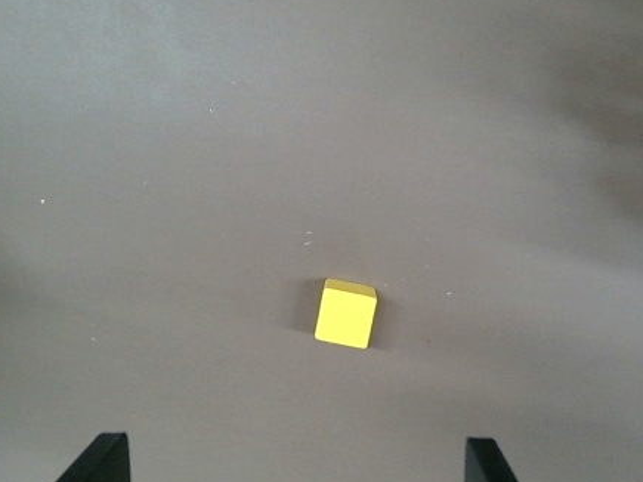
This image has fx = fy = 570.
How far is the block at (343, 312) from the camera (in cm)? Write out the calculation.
True span ≈ 5.1 cm
Edges: (319, 308), (374, 319)
Apparent span = √((374 - 319)² + (319 - 308)²) = 56 px
Depth = focal length · true span / apparent span = 570 · 5.1 / 56 = 51.9 cm
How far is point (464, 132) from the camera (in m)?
0.543
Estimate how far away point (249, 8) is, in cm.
53.1
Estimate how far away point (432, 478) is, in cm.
59.3
